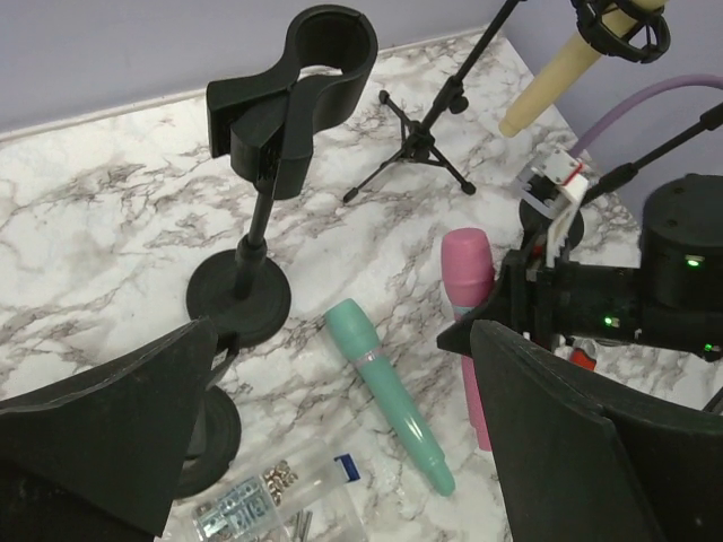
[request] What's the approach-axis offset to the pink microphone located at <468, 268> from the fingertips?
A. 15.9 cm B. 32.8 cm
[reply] A.
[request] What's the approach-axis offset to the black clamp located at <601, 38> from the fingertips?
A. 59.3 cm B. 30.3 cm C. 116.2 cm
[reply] B.
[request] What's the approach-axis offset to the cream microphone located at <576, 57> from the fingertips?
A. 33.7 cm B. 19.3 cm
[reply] A.
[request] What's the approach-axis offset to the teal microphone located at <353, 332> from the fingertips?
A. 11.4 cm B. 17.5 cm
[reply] B.
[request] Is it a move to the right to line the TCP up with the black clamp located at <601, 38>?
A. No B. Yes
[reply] B.
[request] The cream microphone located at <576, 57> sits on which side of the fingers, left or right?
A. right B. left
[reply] A.
